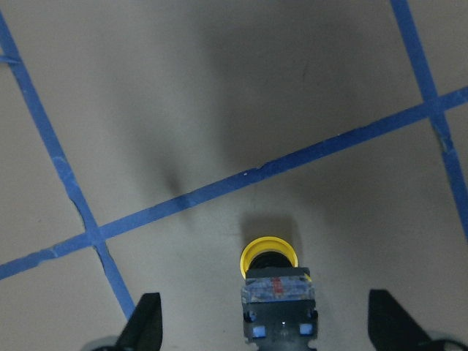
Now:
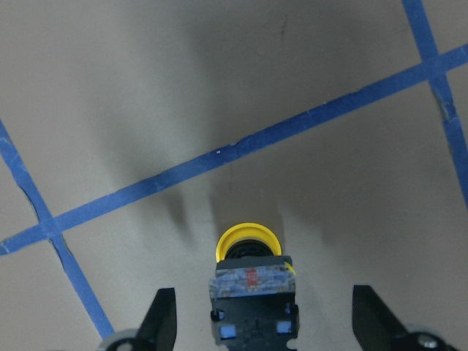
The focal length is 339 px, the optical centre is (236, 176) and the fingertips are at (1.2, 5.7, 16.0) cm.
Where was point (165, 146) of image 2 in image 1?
[198, 167]
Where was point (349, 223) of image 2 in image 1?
[358, 239]
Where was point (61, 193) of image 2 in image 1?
[106, 205]
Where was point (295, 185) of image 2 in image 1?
[312, 204]
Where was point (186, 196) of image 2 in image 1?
[215, 211]
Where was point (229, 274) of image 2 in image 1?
[258, 282]
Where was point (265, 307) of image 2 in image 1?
[290, 311]
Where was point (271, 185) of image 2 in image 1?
[290, 204]
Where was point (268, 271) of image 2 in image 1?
[291, 281]
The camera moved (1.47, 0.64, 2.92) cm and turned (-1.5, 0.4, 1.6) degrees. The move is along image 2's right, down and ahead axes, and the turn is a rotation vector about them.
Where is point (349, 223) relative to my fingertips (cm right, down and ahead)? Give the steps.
Same point in image 1: (358, 239)
Lens distortion: small
With the camera's turn undone = (358, 239) rotated by (1.5, -0.4, -1.6) degrees = (356, 226)
Parallax in x = 356 - 349 = 7 px, too small to triangulate
Depth: about 20.5 cm
Right of the camera = (x - centre x) * depth / focal length = (349 - 236) * 20.5 / 339 = 6.8 cm
Down from the camera = (y - centre y) * depth / focal length = (223 - 176) * 20.5 / 339 = 2.8 cm
From the fingertips = (right, down, depth) - fingertips = (6.8, 2.8, 20.5) - (1.2, 5.7, 16.0) = (5.6, -2.9, 4.5) cm
Between the fingers? no
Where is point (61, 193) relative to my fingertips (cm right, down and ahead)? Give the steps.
Same point in image 1: (106, 205)
Lens distortion: small
With the camera's turn undone = (106, 205) rotated by (1.5, -0.4, -1.6) degrees = (104, 200)
Parallax in x = 104 - 61 = 43 px
Pixels from centre = 104 - 236 = -132 px
Depth = (focal length * move right - pixels from centre * move ahead) / parallax = (339 * 1.47 - (-132) * 2.92) / 43 = (498.33 - (-385.44)) / 43 = 883.77 / 43 = 20.6 cm
Right of the camera = (x - centre x) * depth / focal length = (61 - 236) * 20.6 / 339 = -10.6 cm
Down from the camera = (y - centre y) * depth / focal length = (193 - 176) * 20.6 / 339 = 1.0 cm
From the fingertips = (right, down, depth) - fingertips = (-10.6, 1.0, 20.6) - (1.2, 5.7, 16.0) = (-11.8, -4.7, 4.6) cm
Between the fingers? no
